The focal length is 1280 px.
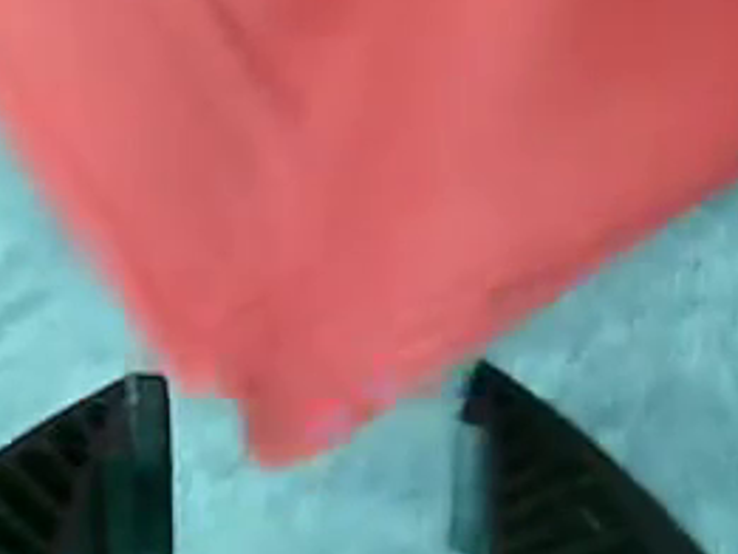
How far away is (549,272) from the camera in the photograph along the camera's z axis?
14.5 centimetres

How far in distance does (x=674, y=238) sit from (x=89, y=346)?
0.067 meters

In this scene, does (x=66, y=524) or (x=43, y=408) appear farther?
(x=43, y=408)

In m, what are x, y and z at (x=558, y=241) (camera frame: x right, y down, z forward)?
(0.020, -0.004, 0.143)

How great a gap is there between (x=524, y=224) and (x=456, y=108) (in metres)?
0.015

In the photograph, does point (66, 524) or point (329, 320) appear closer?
point (66, 524)

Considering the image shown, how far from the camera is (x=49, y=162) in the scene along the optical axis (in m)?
0.139

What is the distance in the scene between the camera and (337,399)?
0.152m

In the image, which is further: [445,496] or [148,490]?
[445,496]

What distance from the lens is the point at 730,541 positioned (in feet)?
0.536

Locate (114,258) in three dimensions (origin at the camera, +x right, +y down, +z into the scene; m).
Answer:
(-0.029, -0.002, 0.144)

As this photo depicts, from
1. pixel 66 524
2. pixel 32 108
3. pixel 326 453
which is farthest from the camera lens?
pixel 326 453

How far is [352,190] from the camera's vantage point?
140 mm

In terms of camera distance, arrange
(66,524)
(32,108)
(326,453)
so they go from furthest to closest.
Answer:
(326,453)
(32,108)
(66,524)

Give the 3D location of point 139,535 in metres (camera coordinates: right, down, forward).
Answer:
(-0.021, 0.024, 0.118)

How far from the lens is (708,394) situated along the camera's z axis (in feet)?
0.507

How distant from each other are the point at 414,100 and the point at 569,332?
0.111 ft

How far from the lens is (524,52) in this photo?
133mm

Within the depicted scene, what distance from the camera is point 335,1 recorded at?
133 mm

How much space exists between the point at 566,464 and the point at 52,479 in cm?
4.6

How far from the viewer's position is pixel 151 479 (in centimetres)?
11.9
